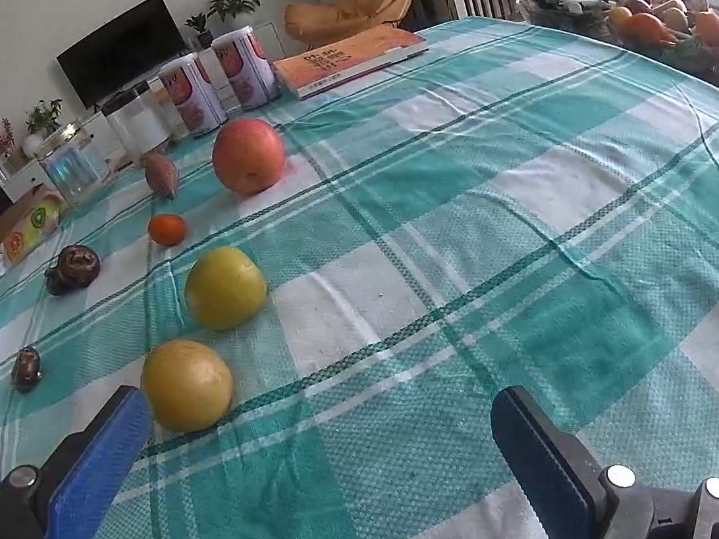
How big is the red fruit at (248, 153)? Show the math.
Physical size ≈ 6.8 cm
Endpoints: (248, 118), (248, 195)
Apparent size = 195 - 118 = 77 px
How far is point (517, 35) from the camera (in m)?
0.470
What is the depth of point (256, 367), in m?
0.220
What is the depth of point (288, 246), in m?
0.293
